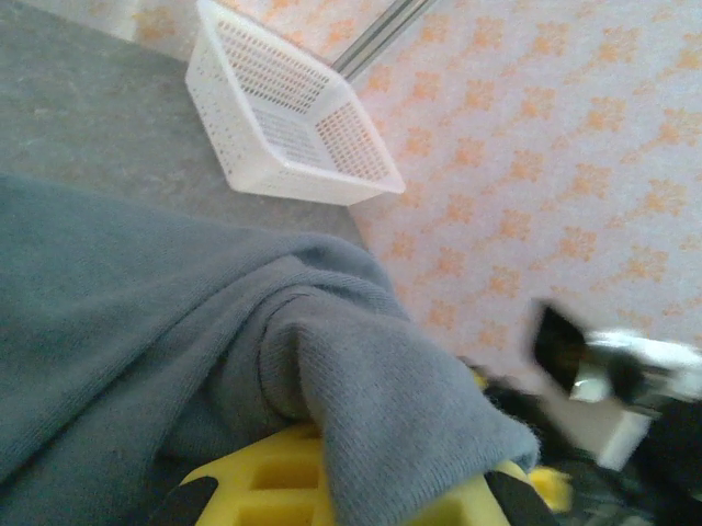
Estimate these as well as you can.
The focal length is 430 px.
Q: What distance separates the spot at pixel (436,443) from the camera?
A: 2.5 inches.
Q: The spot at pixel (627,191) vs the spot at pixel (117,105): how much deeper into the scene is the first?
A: 5.0 inches.
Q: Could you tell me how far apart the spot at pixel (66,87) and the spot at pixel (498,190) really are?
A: 23.6 inches.
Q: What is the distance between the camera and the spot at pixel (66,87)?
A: 17.3 inches.
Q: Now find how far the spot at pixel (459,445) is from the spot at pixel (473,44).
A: 30.2 inches.
